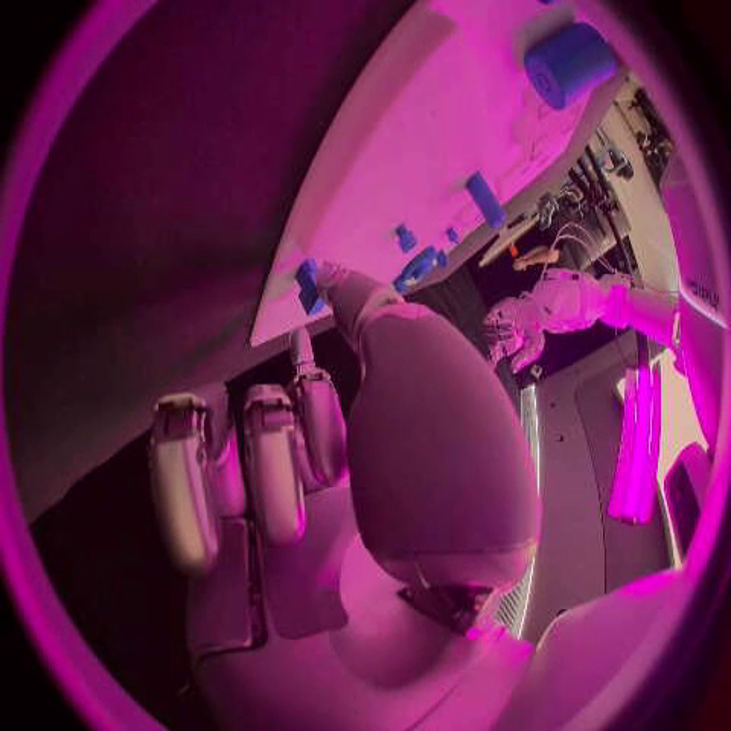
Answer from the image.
Camera distance of the surface at column 486, row 189? Write numbers in words. twelve centimetres
Would you say the surface at column 466, row 185 or the surface at column 422, row 238 is farther from the camera? the surface at column 422, row 238
Is the surface at column 383, row 247 or is the surface at column 427, row 207 the farther one from the camera? the surface at column 383, row 247
Give the depth of the surface at column 408, row 223 relative to the camera. Write numbers in words. sixteen centimetres
Is the surface at column 277, row 236 less than 5 centimetres away from where the picture was taken? Answer yes or no. no
